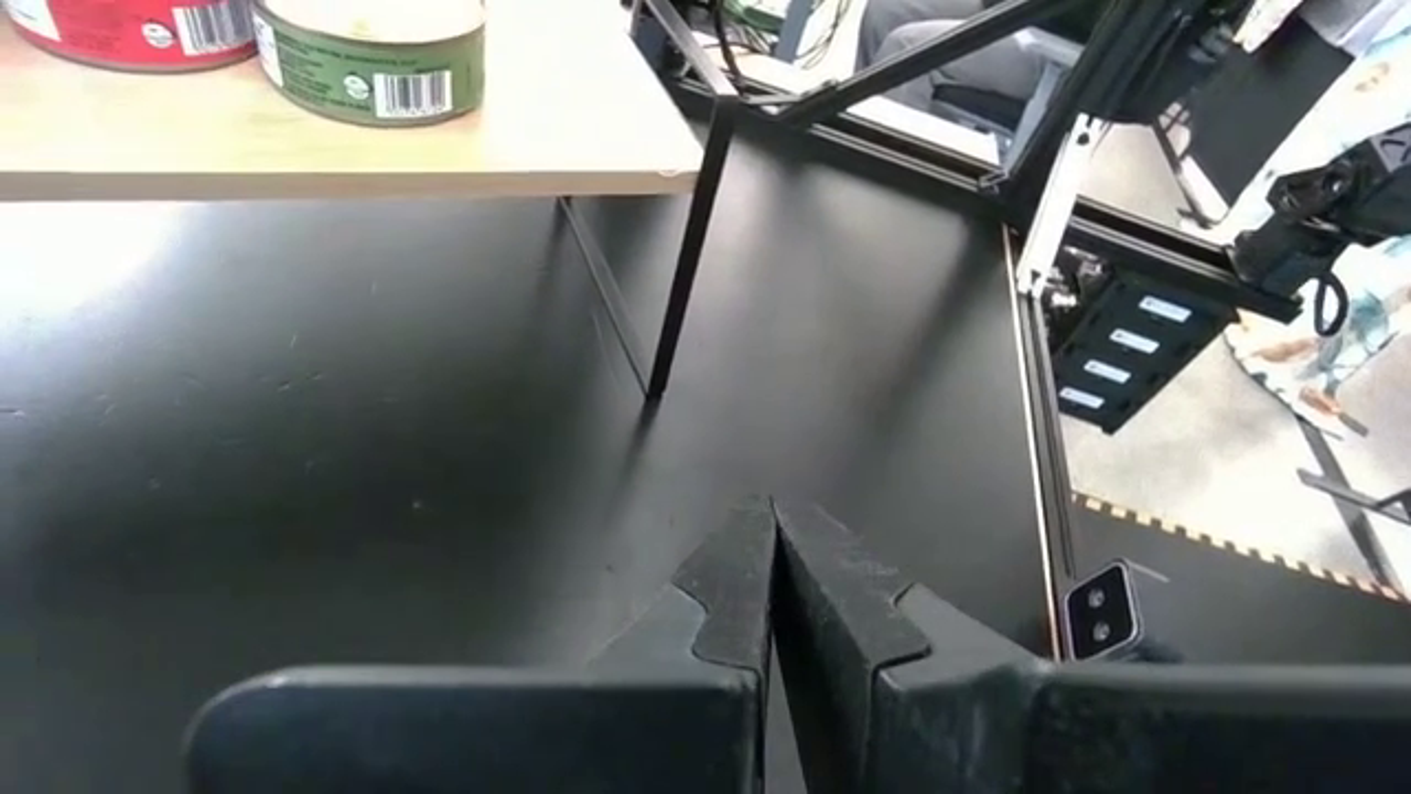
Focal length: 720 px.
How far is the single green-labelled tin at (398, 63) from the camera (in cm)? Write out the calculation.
Actual size ≈ 7.9 cm
Endpoints: (261, 63), (483, 63)
Apparent size = 483 - 261 = 222 px
Distance from the camera = focal length · actual size / apparent size = 720 · 7.9 / 222 = 25.6 cm
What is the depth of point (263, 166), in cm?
24.1
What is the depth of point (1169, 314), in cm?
67.5
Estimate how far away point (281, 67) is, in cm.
26.0
